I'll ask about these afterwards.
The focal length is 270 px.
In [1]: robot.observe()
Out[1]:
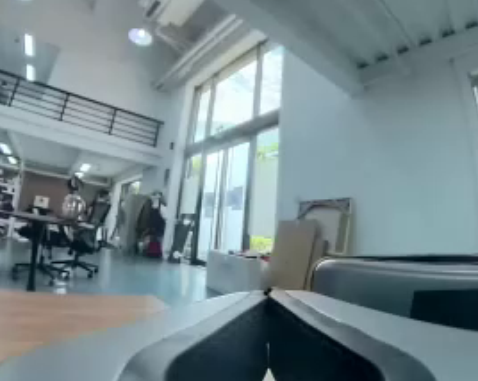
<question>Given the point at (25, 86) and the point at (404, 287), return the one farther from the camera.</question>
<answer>The point at (25, 86).</answer>
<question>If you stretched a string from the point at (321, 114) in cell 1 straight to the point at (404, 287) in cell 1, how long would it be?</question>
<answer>Approximately 10.7 ft.</answer>
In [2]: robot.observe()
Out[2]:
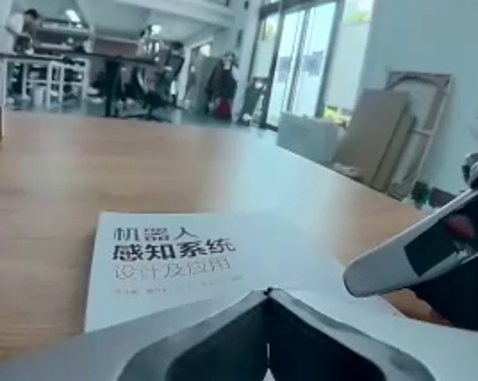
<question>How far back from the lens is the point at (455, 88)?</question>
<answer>Approximately 6.0 ft.</answer>
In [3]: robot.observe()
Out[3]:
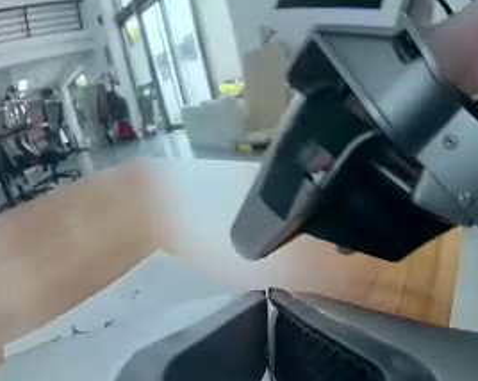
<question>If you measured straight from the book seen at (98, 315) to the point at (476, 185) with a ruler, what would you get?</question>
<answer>Approximately 1.0 ft.</answer>
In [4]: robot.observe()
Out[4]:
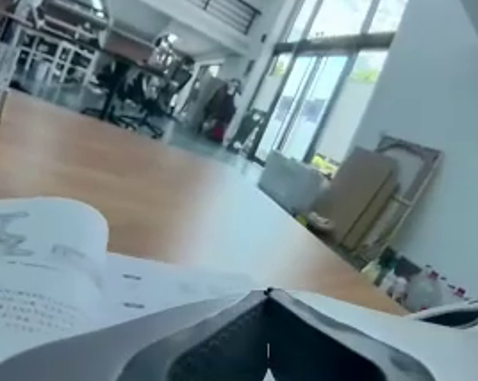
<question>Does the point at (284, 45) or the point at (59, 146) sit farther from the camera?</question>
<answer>The point at (284, 45).</answer>
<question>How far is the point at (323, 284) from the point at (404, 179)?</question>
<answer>Approximately 7.9 ft.</answer>
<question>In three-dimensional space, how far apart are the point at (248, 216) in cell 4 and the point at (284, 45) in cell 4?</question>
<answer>Approximately 17.0 ft.</answer>
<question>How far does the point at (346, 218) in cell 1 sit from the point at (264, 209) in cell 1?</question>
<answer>Approximately 4.9 ft.</answer>
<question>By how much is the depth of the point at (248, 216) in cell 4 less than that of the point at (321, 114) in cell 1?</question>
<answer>8.2 ft.</answer>
